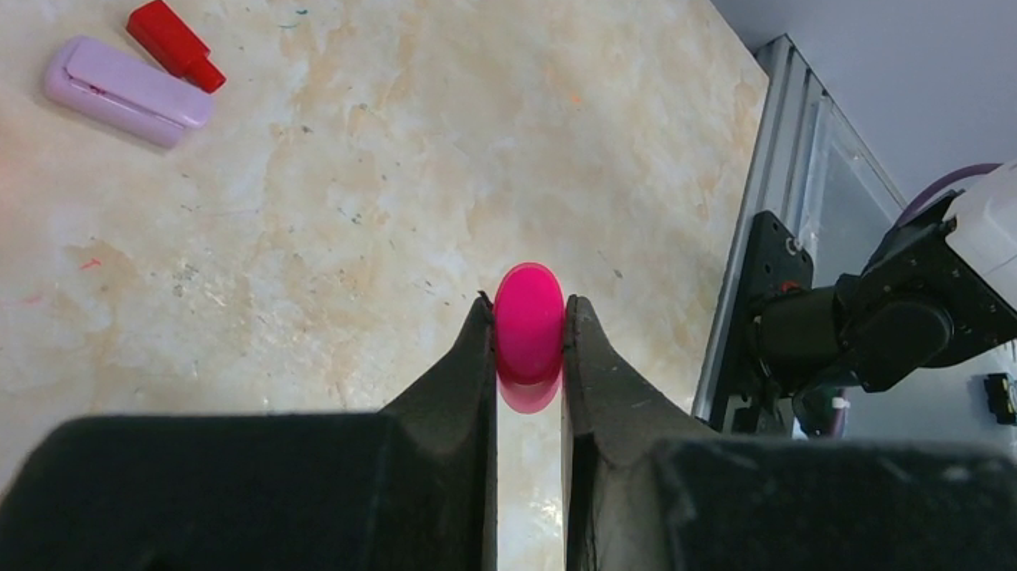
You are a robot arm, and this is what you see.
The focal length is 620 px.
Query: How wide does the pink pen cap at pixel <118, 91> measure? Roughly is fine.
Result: Approx. 22 mm
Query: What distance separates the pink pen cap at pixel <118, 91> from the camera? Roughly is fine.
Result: Approx. 194 mm
